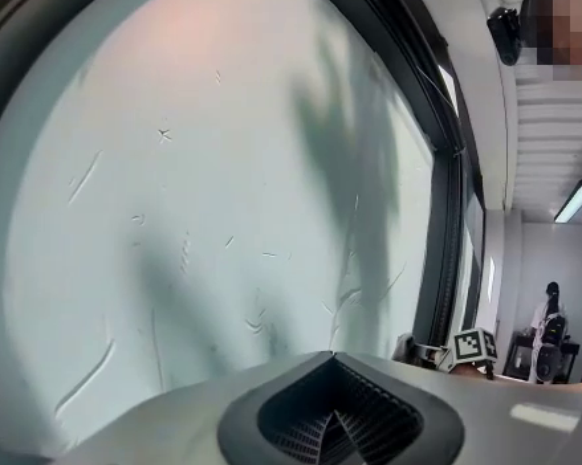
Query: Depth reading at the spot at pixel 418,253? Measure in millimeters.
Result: 475
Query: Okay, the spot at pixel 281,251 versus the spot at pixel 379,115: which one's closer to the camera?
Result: spot at pixel 281,251
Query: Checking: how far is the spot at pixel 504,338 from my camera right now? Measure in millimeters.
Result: 1522
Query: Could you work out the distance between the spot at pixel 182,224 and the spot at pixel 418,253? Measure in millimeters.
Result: 540
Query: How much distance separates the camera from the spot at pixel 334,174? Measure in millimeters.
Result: 279
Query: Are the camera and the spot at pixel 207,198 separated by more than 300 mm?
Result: No
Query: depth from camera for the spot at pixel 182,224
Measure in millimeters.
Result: 167
